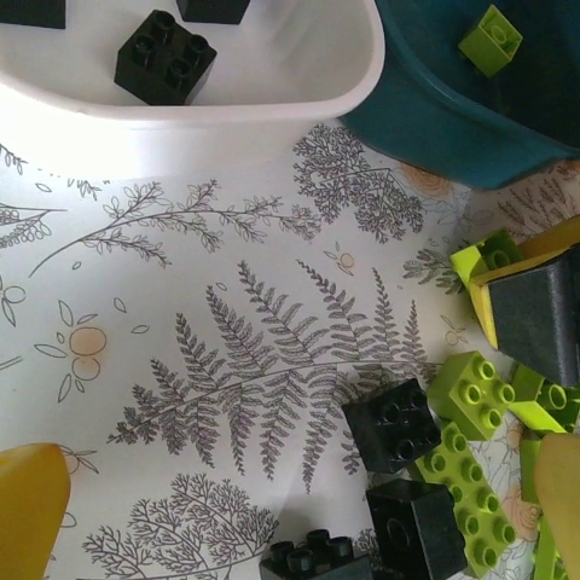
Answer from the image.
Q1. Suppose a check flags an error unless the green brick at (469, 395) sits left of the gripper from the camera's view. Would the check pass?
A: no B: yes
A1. A

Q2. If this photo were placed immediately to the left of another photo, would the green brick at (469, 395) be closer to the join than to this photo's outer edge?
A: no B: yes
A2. B

